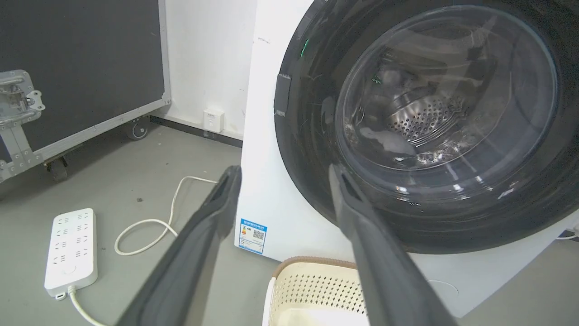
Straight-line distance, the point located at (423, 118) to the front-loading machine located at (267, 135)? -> 27.7 cm
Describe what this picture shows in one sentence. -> A gripper's two dark fingers reach toward a white front-loading washing machine with a round dark-rimmed door, with a pale basket below it and a white power strip on the grey floor to the left.
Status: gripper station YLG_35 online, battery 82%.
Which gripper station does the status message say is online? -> The station that is online is YLG_35.
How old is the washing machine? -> I can't tell the machine's age from a photo.
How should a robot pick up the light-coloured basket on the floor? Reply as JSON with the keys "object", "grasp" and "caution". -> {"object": "basket", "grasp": "pinch the rim from above with one finger on each side of the wall", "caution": "lift it slowly and avoid bumping the machine behind it"}
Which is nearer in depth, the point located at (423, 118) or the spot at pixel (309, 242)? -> The point located at (423, 118)
